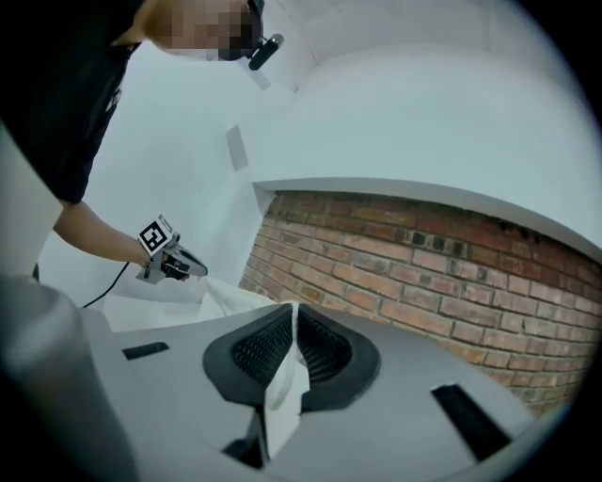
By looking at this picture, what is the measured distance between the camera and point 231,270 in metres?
0.718

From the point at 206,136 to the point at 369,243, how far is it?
36.11 inches

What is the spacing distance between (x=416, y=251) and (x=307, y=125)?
74.1 centimetres

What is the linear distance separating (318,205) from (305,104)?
0.674 meters

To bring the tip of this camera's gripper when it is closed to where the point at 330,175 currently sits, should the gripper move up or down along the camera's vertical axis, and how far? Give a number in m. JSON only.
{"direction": "up", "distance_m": 0.262}

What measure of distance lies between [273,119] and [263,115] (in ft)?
0.259

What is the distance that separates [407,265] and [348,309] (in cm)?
23.9

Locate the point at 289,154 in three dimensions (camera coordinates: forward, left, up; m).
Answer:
(0.613, 0.046, 0.384)

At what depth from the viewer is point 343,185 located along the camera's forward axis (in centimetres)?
48.5

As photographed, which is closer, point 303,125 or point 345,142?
point 345,142

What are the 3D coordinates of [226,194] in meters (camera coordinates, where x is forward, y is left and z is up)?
(0.677, 0.378, 0.220)

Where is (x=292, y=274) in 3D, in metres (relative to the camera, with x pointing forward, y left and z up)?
(0.592, 0.030, -0.160)

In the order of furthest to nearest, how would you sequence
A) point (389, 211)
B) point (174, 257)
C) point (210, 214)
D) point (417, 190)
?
1. point (210, 214)
2. point (389, 211)
3. point (417, 190)
4. point (174, 257)

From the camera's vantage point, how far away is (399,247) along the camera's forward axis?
1.346 ft

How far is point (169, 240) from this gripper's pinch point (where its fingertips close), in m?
0.326

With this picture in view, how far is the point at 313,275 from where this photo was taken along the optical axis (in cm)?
54.1

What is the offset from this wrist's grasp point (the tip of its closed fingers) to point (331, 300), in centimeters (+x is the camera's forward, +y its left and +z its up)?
(36.8, -12.2, -17.5)

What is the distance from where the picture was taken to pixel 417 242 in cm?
38.2

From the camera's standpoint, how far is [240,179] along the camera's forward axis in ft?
2.233

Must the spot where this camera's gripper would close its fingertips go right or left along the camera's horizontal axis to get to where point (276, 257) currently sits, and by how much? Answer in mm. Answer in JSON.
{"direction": "left", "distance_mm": 103}

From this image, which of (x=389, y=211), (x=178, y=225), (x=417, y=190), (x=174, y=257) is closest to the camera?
(x=174, y=257)

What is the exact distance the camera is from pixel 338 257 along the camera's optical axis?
513mm

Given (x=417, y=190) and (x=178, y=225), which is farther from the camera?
(x=178, y=225)

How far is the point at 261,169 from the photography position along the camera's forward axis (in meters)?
0.694

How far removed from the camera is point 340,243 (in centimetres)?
52.4

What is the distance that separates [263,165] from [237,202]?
24.3 cm

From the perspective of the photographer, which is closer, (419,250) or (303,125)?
(419,250)
